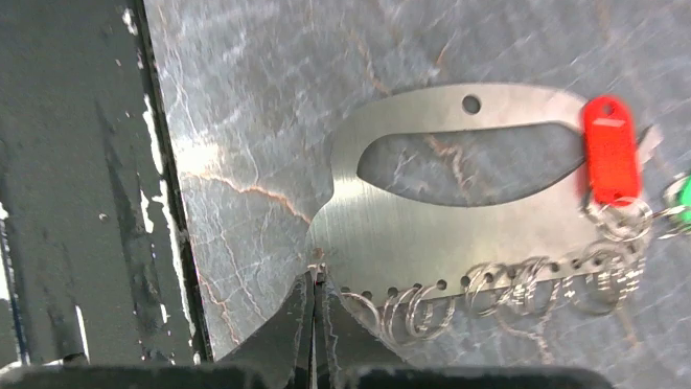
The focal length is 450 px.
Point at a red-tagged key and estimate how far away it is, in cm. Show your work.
Position in the image: (609, 134)
Opposite edges: (605, 96), (617, 205)
Apparent span = √((617 - 605)² + (205 - 96)²) = 110 px
Actual span ≈ 4.7 cm
Distance from the camera = focal length × actual span / apparent span = 450 × 4.7 / 110 = 19.2 cm
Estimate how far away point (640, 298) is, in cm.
19.2
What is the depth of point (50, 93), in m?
0.17
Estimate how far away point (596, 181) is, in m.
0.18
